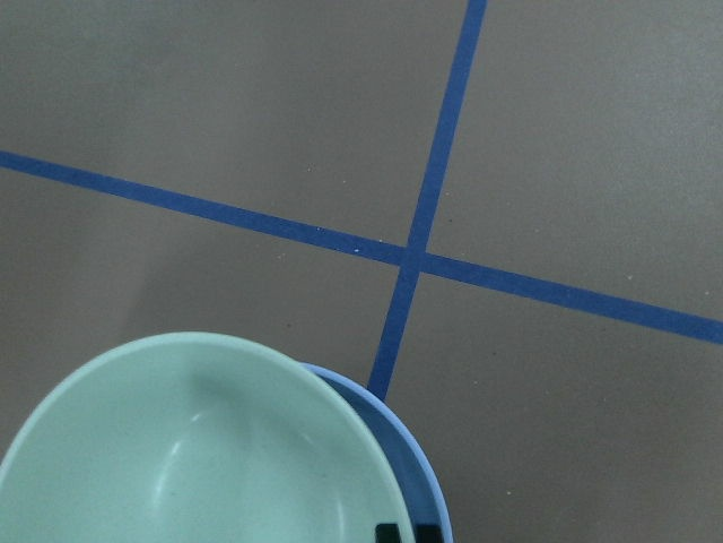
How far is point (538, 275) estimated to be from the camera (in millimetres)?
247

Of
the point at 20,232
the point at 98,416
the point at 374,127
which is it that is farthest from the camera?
the point at 20,232

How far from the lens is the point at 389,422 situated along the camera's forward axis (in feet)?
0.67

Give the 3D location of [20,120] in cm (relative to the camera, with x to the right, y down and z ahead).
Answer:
(-21.1, -9.2, 32.2)

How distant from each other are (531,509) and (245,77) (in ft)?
0.87

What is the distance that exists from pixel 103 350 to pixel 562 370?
0.23m

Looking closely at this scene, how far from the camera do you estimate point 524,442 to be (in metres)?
0.23

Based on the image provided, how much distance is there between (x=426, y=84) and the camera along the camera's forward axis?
0.28 meters

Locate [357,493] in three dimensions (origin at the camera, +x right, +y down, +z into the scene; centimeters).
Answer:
(-0.2, 8.2, 19.1)

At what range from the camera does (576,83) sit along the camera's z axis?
262 mm

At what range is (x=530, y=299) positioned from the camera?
24.6cm

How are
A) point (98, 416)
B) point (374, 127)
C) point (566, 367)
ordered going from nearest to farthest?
1. point (98, 416)
2. point (566, 367)
3. point (374, 127)

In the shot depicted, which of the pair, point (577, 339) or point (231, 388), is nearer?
point (231, 388)

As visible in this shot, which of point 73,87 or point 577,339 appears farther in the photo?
point 73,87

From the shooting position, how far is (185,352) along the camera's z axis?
19.1 cm

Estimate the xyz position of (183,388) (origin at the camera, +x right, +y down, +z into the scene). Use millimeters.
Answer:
(-68, 45, 198)

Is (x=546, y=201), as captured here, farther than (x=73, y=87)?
No

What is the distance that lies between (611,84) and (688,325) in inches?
4.79

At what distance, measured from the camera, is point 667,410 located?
0.23 m

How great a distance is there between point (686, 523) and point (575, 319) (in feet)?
0.31

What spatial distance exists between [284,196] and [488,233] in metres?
0.11

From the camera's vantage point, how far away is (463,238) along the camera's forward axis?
25.7cm

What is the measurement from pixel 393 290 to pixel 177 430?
0.12 metres
